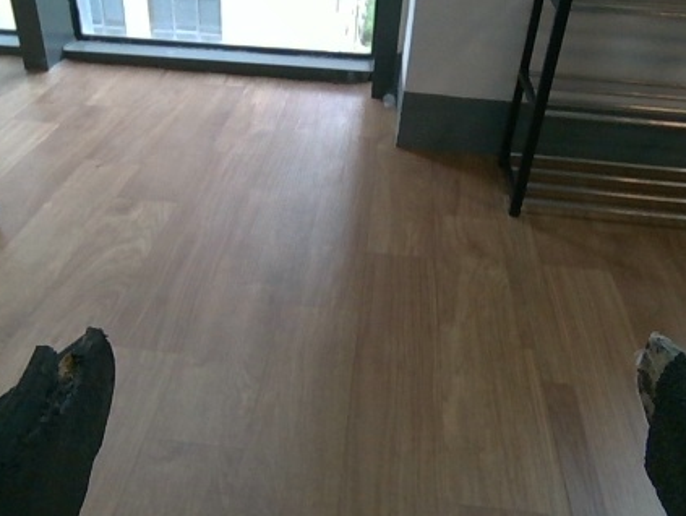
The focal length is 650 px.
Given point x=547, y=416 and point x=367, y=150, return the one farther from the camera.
point x=367, y=150

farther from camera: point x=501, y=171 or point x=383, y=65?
point x=383, y=65

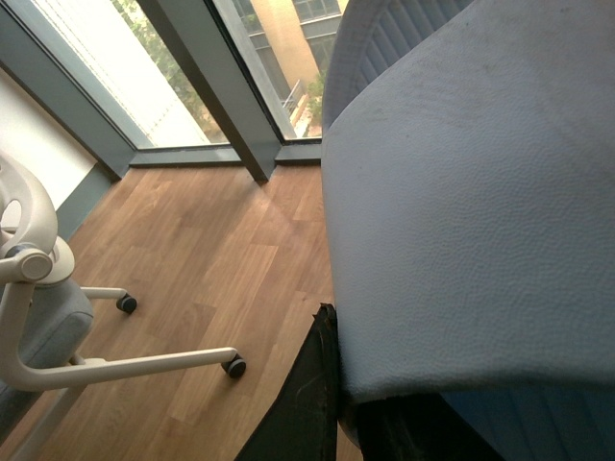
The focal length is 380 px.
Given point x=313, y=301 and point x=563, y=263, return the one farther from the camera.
point x=313, y=301

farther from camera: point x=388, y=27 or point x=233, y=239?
point x=233, y=239

